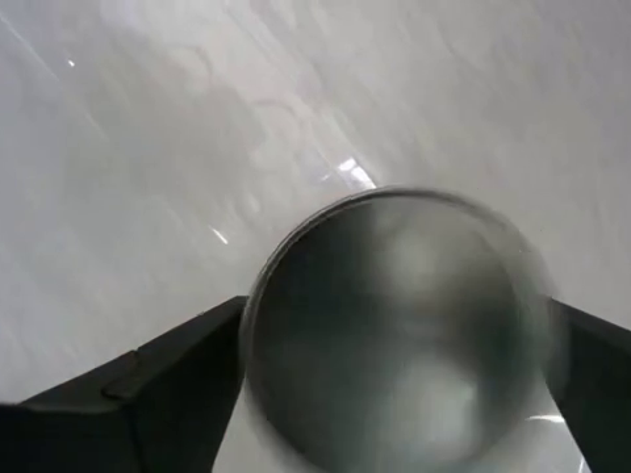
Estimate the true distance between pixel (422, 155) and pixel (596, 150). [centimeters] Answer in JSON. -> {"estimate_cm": 8.1}
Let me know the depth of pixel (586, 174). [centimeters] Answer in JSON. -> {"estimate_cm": 18.3}
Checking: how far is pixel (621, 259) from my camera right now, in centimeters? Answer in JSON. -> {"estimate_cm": 18.2}
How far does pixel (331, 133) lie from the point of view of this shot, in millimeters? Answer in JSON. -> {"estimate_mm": 192}
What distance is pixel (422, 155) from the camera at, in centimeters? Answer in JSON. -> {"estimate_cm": 18.8}
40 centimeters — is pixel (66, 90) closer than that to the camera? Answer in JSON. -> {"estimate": true}
